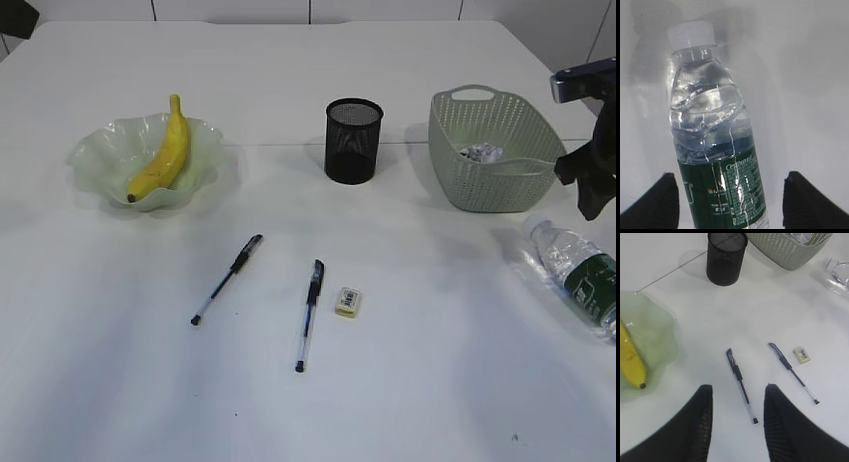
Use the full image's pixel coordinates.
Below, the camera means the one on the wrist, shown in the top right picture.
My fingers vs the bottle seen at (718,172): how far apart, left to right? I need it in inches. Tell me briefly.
Should be 0.3 inches left.
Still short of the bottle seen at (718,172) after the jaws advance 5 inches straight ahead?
no
